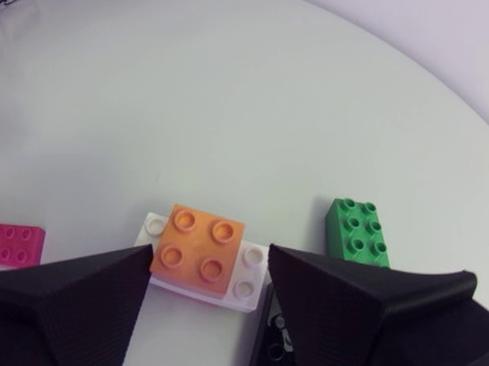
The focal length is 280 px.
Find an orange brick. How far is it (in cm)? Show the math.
Location: (194, 259)
Edge pixels: (161, 240), (233, 261)
Apparent size = √((233 − 161)² + (261 − 240)²) = 75 px
Actual size ≈ 3.0 cm
Depth = focal length × actual size ÷ apparent size = 280 × 3.0 ÷ 75 = 11.2 cm
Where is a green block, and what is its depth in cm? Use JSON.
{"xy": [352, 223], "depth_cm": 15.0}
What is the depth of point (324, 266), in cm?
7.9
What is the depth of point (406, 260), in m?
0.159
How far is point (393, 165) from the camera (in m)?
0.206
